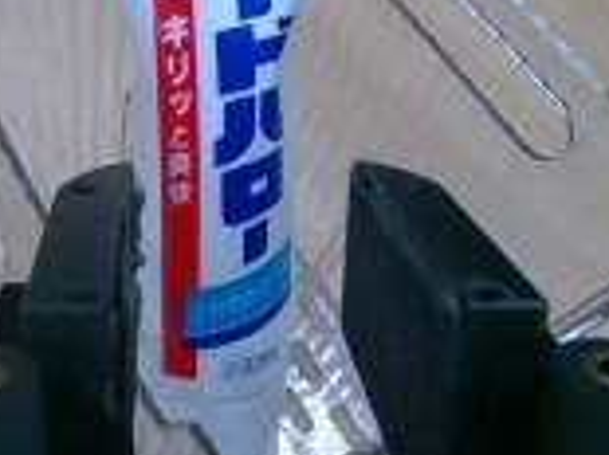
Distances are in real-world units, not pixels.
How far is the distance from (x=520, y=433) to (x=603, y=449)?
14 mm

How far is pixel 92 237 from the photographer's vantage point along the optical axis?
0.272 ft

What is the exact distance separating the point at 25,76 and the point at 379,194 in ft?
0.34

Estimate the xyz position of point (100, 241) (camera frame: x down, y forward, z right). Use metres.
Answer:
(0.001, 0.082, -0.020)

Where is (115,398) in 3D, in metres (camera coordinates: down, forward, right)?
(0.015, 0.074, -0.017)

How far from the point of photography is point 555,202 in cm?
17.5

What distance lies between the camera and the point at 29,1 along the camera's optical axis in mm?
159

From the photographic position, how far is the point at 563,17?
13.18 inches

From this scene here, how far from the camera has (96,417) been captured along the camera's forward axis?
74mm

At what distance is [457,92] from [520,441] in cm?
11.4

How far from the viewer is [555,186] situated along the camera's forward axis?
17.3 centimetres

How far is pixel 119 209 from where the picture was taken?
89mm

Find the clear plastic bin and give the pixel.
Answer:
(599, 162)

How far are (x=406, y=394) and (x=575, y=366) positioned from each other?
0.68 inches

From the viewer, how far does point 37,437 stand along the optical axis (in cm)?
6.0
